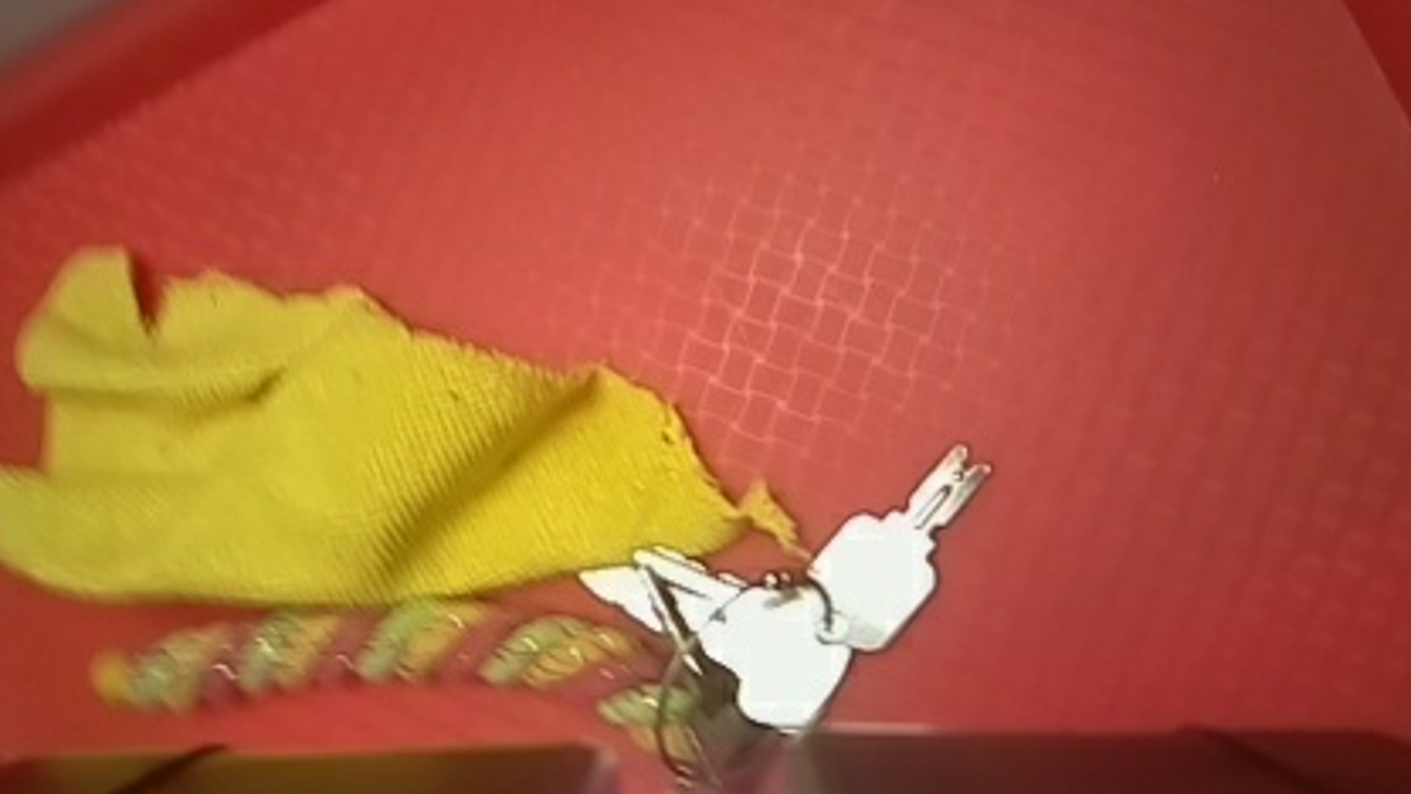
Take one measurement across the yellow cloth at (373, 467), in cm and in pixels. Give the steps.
Real size: about 18.4 cm
Edges: (50, 416), (794, 534)
Apparent size = sqrt((794 - 50)^2 + (534 - 416)^2) = 753 px
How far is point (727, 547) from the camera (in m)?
0.249
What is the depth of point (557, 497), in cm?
25.3
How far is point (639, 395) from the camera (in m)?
0.253
